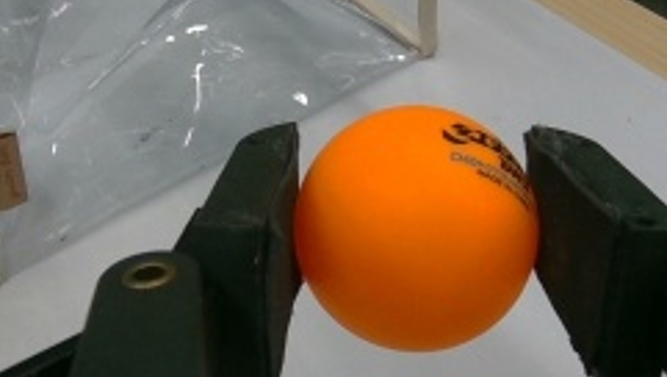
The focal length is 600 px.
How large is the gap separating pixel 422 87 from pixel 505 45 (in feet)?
0.23

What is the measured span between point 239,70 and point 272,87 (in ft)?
0.07

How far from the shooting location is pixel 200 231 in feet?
0.24

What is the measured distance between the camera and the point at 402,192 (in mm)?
83

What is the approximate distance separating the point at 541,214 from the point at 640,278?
23 mm

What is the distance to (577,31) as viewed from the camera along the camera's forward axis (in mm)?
365

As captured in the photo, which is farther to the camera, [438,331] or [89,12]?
[89,12]

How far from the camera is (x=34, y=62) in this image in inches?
12.36

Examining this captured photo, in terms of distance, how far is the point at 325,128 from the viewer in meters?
0.30

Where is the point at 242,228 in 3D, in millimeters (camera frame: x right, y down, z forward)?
(-11, 5, 72)

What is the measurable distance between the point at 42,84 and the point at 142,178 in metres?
0.09

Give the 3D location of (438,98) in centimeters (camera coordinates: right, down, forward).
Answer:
(5.7, -4.8, 31.8)

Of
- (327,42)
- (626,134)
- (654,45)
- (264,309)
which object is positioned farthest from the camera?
(654,45)

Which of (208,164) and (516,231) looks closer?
(516,231)

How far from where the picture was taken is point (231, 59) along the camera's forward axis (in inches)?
13.00

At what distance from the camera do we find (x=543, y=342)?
230 millimetres

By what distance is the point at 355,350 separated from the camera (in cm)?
22.5
